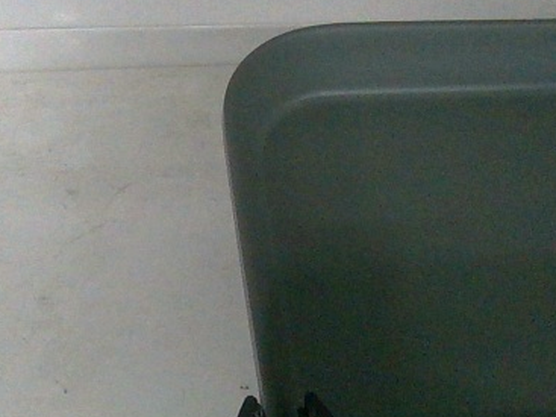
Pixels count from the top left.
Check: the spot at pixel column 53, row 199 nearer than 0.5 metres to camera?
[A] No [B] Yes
B
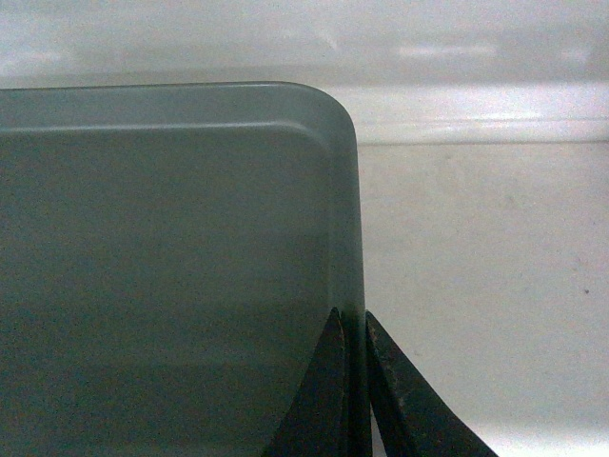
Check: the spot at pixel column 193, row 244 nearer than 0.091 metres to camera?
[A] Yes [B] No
B
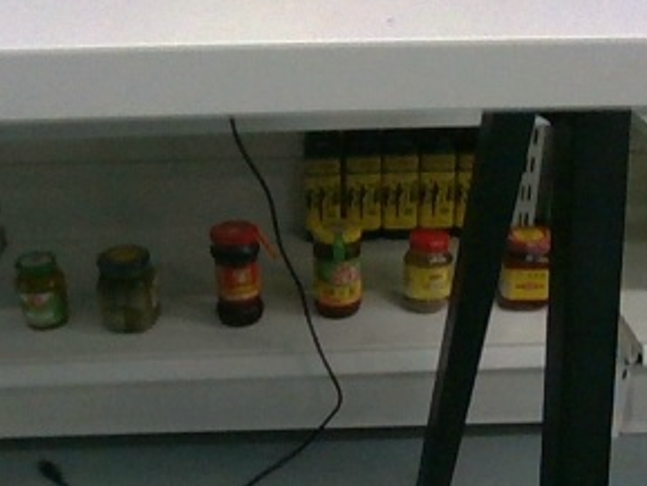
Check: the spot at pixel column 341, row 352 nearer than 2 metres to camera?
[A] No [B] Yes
B
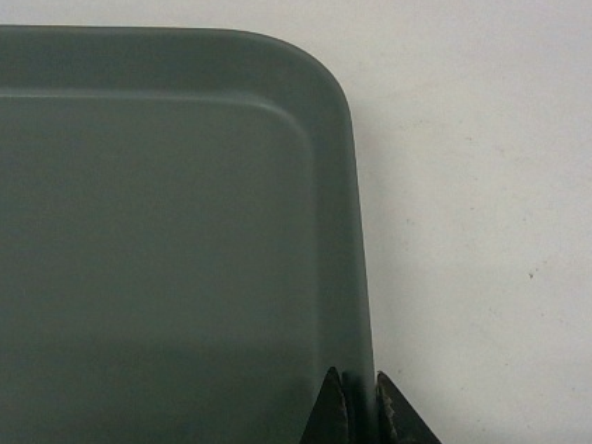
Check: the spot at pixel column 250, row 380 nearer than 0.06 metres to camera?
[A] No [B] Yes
A
